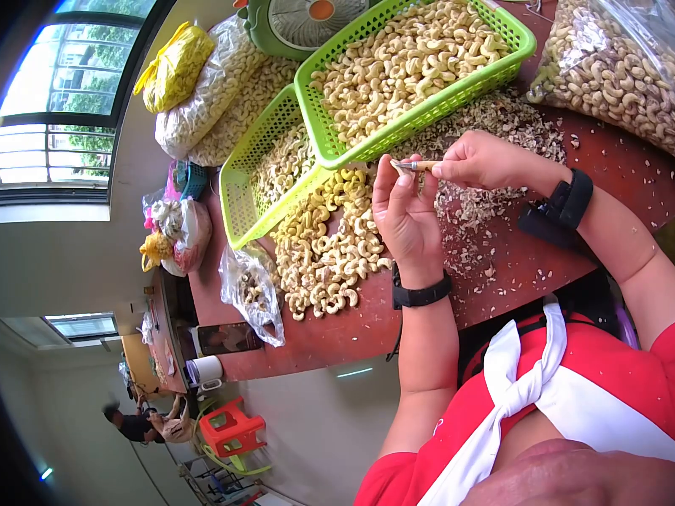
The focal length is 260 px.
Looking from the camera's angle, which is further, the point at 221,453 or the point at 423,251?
the point at 221,453

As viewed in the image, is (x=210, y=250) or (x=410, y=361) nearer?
(x=410, y=361)

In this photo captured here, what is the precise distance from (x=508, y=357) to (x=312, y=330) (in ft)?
1.253

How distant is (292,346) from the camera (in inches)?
21.86

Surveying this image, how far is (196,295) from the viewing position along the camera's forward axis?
95.2 cm

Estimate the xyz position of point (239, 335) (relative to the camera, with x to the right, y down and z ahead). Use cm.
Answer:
(-25.5, 20.9, 60.9)

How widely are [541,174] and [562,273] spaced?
0.145m

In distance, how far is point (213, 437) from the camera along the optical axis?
1.423 m

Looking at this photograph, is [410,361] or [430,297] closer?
[430,297]

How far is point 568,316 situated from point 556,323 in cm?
12.6

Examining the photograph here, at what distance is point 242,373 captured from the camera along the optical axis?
0.742 metres

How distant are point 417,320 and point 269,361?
477mm

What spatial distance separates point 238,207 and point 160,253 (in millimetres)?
391

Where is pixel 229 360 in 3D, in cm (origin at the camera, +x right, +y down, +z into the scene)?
(-38.7, 36.8, 79.4)

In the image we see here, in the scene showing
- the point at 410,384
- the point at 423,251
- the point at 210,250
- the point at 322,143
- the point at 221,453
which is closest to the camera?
the point at 423,251

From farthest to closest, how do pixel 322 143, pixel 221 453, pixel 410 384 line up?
pixel 221 453 > pixel 322 143 > pixel 410 384

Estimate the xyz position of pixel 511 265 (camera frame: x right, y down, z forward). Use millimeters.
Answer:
(218, 16, 273)

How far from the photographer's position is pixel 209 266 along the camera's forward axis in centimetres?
85.7

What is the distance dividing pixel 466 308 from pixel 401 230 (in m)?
0.154

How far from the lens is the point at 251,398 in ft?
6.003

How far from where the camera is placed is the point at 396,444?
223 mm

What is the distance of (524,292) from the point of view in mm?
262

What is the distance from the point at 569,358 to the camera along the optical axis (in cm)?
14.0
